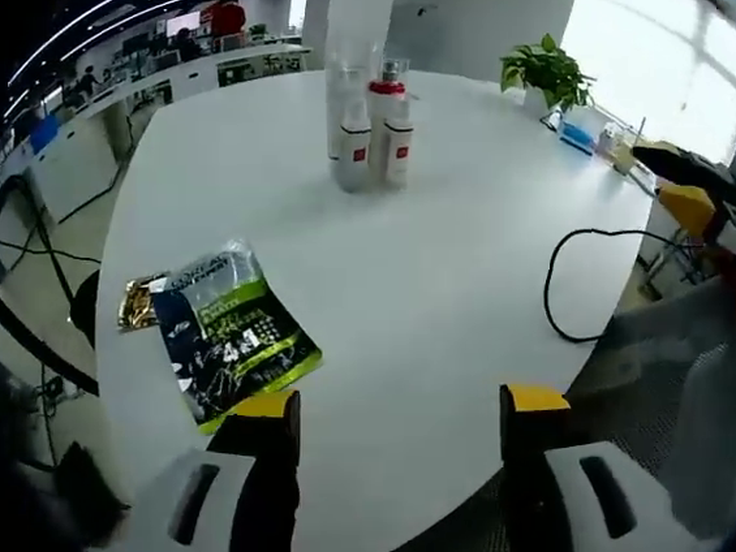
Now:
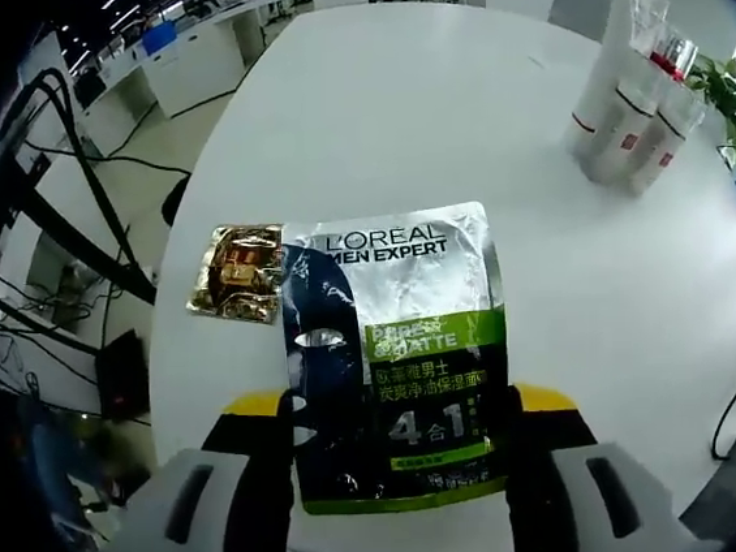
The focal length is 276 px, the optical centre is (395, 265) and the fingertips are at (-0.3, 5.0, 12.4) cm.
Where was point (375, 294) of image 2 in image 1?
[198, 296]
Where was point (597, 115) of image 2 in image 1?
[337, 146]
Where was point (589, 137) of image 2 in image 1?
[337, 163]
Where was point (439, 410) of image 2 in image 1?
[241, 335]
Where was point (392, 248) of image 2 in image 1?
[202, 273]
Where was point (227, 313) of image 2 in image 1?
[137, 324]
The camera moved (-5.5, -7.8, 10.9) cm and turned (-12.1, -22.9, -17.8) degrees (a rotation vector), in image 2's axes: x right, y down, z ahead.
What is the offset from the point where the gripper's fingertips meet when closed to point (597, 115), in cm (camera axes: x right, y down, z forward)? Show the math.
In image 1: (337, 146)
Lens distortion: too large to triangulate
Depth by eye ≈ 14.3 cm
Right of the camera ≈ 15.2 cm
Down from the camera ≈ -11.4 cm
Offset = (right, down, depth) − fingertips = (15.2, -11.4, 14.3) − (-0.3, 5.0, 12.4) = (15.5, -16.4, 1.9) cm
Between the fingers? no
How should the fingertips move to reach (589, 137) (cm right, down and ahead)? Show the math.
In image 1: (337, 163)
Lens distortion: too large to triangulate
Depth by eye ≈ 16.1 cm
Right of the camera ≈ 15.3 cm
Down from the camera ≈ -10.2 cm
Offset = (right, down, depth) − fingertips = (15.3, -10.2, 16.1) − (-0.3, 5.0, 12.4) = (15.6, -15.2, 3.7) cm
Between the fingers? no
